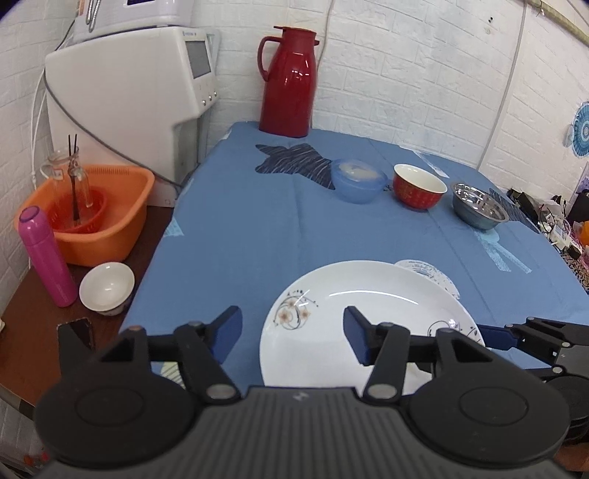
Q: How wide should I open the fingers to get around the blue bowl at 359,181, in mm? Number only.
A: 94
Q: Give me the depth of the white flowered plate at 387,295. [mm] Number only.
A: 238
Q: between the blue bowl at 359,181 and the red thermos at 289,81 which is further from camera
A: red thermos
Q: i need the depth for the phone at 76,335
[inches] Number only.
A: 12.7
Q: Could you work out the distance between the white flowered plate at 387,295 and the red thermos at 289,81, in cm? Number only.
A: 58.8
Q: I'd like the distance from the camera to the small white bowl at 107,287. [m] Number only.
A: 0.407
